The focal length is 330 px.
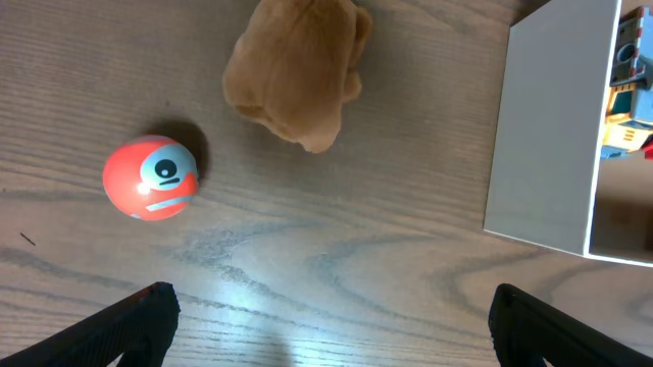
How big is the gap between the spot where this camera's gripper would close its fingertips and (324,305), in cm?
19.9

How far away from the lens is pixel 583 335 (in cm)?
6.2

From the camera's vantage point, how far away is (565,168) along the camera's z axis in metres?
0.21

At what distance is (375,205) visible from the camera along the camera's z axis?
0.28m

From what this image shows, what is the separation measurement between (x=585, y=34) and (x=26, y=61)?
393mm

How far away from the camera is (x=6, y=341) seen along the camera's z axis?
248mm

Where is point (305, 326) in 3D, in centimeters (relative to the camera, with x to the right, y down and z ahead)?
(-2.1, 12.1, 27.9)

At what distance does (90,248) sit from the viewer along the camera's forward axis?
255 millimetres

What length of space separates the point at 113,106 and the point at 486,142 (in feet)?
1.02

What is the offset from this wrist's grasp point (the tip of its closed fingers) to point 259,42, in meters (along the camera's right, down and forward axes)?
(-0.042, -0.119, 0.104)

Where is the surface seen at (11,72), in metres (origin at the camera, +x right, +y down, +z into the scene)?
(-0.238, -0.083, 0.245)

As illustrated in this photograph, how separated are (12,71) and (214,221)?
0.18m

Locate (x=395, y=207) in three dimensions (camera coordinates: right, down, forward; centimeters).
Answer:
(5.6, 2.0, 28.8)

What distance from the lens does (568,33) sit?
224 millimetres

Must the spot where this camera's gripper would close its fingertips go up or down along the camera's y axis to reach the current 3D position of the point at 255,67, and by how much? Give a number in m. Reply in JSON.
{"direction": "up", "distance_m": 0.104}

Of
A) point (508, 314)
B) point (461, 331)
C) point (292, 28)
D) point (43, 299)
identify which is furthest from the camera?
point (461, 331)

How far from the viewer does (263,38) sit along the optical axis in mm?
198

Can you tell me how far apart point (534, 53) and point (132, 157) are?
0.30 m

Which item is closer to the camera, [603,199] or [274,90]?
[274,90]

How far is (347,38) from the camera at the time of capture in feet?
0.70

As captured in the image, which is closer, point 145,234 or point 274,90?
point 274,90

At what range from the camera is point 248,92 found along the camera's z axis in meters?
0.21

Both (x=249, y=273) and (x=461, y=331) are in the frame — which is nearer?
(x=249, y=273)

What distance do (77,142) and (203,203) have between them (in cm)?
10.5

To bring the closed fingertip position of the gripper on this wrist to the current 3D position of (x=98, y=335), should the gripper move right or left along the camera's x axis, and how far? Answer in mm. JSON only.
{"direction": "left", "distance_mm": 49}

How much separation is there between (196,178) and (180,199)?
0.064 feet

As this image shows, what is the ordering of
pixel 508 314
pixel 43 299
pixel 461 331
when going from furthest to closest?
pixel 461 331
pixel 43 299
pixel 508 314
